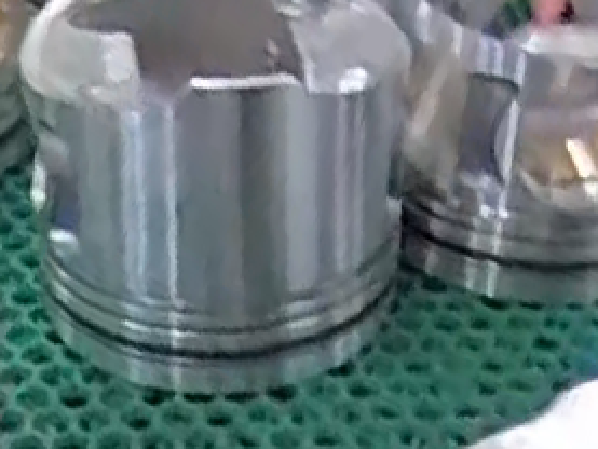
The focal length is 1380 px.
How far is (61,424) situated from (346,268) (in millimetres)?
93

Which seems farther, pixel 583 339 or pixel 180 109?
pixel 583 339

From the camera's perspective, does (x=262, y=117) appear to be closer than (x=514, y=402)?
Yes

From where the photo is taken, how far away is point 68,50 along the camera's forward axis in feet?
1.282

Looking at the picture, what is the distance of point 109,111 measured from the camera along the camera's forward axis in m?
0.363

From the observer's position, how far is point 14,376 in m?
0.404

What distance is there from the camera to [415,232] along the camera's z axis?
439mm

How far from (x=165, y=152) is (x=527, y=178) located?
0.378ft

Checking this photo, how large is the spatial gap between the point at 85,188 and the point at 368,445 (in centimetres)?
10.6

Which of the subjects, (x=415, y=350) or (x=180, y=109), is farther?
(x=415, y=350)

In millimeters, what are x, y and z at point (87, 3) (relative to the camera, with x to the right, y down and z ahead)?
(-62, -65, 404)

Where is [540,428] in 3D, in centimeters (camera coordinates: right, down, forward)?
(5.5, 4.6, 31.3)

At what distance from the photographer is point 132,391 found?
15.64 inches

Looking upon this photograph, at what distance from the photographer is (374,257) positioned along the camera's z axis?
1.350ft

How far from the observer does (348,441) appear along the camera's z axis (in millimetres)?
384

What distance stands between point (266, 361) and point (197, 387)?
0.022 meters

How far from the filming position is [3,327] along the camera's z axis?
424 mm

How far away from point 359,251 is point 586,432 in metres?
0.119

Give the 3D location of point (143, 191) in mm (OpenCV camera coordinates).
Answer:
(-42, -9, 374)

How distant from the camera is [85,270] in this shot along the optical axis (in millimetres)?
392

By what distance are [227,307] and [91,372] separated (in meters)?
0.044
